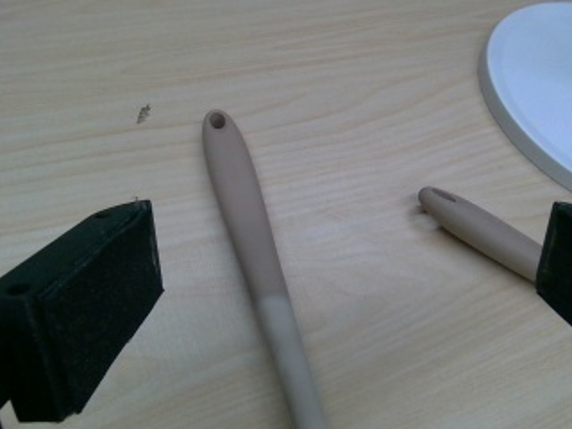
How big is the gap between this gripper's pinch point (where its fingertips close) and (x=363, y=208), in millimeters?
103

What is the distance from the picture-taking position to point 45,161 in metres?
0.22

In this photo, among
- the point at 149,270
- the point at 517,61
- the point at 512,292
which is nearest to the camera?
the point at 149,270

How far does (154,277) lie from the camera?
92mm

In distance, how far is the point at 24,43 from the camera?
0.862 ft

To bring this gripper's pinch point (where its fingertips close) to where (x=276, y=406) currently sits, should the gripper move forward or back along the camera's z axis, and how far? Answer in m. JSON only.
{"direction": "forward", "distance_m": 0.050}

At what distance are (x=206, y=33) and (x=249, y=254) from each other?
0.18m

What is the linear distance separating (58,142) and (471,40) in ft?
0.97

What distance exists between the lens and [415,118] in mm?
247

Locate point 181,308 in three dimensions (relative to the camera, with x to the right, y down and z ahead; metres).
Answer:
(-0.047, 0.043, 0.181)

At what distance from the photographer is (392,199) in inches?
8.48

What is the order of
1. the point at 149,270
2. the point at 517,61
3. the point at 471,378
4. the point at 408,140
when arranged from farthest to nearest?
the point at 517,61, the point at 408,140, the point at 471,378, the point at 149,270

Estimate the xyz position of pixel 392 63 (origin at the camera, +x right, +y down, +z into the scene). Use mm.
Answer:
(77, -109, 272)

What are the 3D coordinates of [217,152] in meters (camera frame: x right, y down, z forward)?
(-0.036, -0.033, 0.211)

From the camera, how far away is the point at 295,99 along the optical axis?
9.84 inches

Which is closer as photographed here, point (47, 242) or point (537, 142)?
point (47, 242)

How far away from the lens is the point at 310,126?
240 millimetres

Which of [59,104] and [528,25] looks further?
[528,25]

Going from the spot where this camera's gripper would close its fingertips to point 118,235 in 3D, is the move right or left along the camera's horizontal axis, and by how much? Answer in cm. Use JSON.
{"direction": "left", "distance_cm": 5.2}

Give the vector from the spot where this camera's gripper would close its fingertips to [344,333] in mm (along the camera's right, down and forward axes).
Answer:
(7, 48, 66)

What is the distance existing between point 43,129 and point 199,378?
16.5cm

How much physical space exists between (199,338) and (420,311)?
0.342 feet

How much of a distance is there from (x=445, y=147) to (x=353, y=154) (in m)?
0.06

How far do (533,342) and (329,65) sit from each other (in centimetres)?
21.0

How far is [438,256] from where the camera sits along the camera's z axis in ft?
0.65

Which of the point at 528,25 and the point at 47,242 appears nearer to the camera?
the point at 47,242

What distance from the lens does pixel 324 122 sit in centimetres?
24.1
